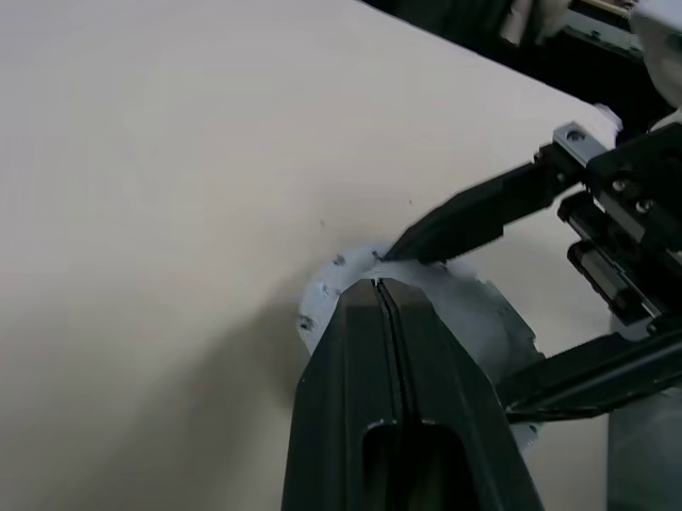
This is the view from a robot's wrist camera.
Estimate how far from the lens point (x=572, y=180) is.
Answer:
~0.152 m
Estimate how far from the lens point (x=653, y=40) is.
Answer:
~0.113 m
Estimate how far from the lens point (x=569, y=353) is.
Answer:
~0.119 m
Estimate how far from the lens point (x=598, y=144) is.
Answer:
~0.147 m
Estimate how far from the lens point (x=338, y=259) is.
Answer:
~0.170 m
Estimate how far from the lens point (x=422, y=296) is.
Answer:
~0.082 m
